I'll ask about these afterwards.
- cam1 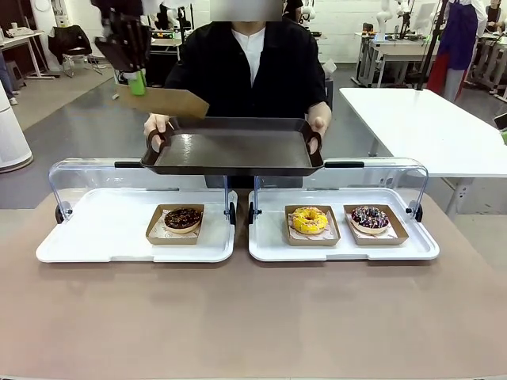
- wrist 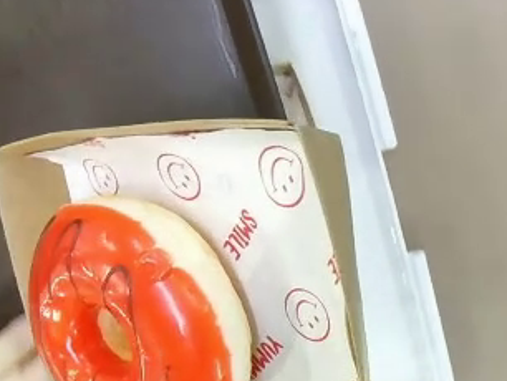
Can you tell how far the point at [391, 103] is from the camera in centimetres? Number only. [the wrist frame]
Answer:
51.9
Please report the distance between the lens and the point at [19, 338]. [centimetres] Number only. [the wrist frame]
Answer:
35.2
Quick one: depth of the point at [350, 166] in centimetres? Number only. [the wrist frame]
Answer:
53.2
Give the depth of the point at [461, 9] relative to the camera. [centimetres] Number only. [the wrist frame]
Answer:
48.6
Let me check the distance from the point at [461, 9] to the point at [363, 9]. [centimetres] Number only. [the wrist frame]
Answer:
8.5
